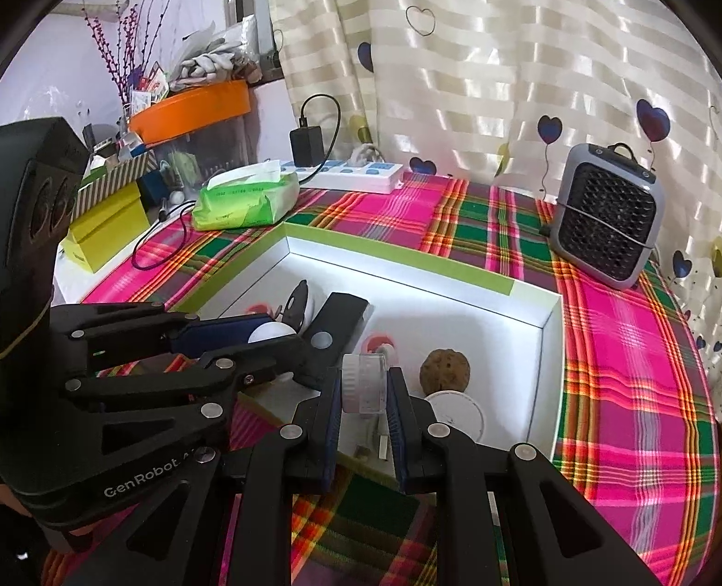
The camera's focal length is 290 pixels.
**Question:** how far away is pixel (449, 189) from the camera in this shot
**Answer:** 0.399 m

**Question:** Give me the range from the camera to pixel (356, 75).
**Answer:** 0.369 m

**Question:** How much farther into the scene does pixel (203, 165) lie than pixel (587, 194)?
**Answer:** 0.259 m

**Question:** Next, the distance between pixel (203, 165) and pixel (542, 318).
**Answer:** 0.588 m

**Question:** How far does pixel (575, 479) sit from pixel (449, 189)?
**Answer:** 0.397 m

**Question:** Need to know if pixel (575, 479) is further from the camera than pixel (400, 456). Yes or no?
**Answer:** Yes

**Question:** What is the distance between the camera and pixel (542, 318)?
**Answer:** 0.177 m

